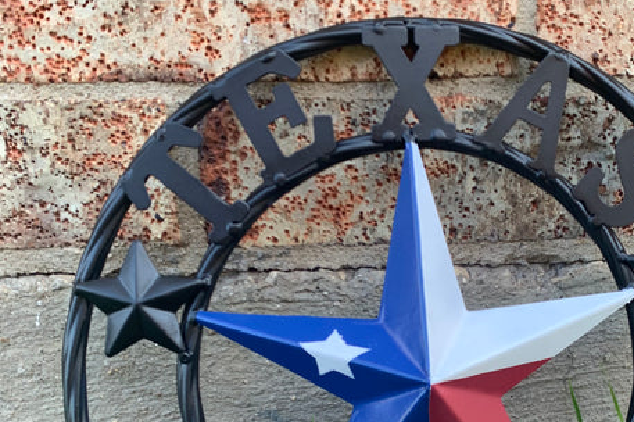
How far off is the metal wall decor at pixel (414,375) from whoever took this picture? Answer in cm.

About 50.3 centimeters

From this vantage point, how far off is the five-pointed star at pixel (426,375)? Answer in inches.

About 19.8 inches

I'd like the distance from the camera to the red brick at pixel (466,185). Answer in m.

About 0.569 meters

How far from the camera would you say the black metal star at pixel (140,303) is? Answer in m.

About 0.508 meters

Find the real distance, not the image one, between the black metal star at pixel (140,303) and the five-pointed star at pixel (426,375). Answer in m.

About 0.119 meters

